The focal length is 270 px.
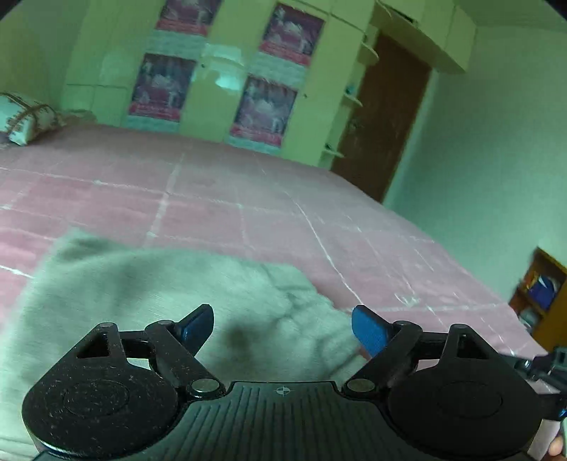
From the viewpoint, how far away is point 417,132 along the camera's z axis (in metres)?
2.62

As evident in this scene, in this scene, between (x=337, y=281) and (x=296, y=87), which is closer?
(x=337, y=281)

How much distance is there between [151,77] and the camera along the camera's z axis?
1382 millimetres

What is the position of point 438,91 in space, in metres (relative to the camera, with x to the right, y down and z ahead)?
(1.816, -1.781, 2.289)

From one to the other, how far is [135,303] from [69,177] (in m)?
0.45

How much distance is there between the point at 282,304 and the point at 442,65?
325.5 centimetres

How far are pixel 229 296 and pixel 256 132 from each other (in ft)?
5.92

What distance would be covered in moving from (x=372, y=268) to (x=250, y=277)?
317 mm

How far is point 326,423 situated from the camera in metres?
0.05

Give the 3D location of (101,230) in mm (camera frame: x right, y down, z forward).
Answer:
(-263, -24, 329)

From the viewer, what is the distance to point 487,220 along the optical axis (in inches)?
71.24

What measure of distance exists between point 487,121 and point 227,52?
2329 millimetres

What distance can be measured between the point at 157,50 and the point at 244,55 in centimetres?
60.8

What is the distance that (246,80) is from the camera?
5.177 ft

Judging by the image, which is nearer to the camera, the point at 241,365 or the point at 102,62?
the point at 241,365

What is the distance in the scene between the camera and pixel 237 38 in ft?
4.57

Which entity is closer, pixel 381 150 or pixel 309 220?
pixel 309 220

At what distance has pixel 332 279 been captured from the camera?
0.41 m

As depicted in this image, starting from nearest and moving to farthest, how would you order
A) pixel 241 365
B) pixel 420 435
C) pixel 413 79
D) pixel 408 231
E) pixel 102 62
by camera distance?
1. pixel 420 435
2. pixel 241 365
3. pixel 408 231
4. pixel 102 62
5. pixel 413 79

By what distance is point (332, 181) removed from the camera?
115.9 centimetres

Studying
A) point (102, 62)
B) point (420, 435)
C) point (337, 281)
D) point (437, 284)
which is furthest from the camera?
point (102, 62)

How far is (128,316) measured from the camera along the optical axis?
0.571 ft

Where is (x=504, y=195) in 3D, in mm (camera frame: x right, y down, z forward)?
(1899, -430, 1635)
